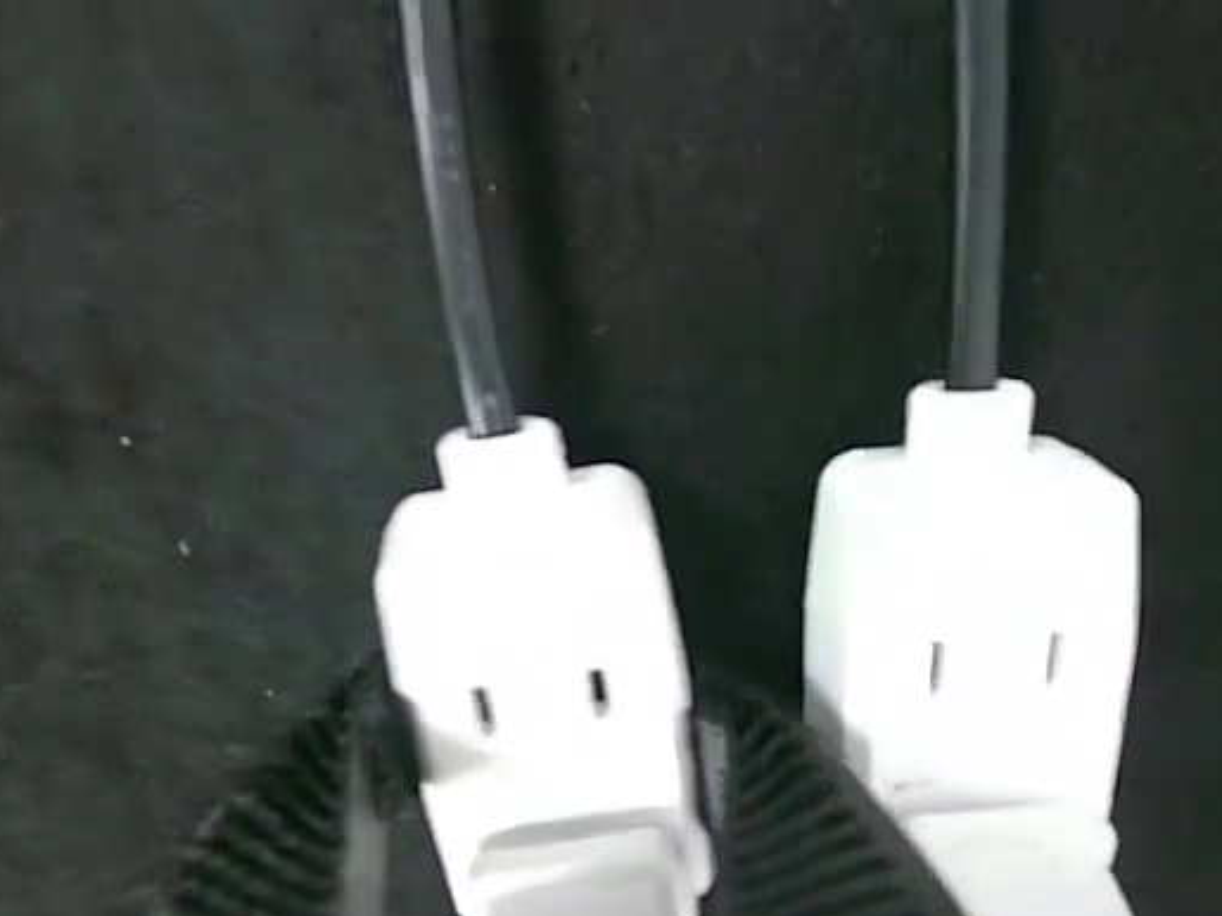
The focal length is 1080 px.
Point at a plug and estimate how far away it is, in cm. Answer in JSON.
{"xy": [974, 563], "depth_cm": 10.7}
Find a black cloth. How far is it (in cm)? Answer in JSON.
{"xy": [141, 361], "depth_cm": 12.4}
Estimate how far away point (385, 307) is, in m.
0.121
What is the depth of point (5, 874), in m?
0.152
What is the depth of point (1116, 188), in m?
0.121
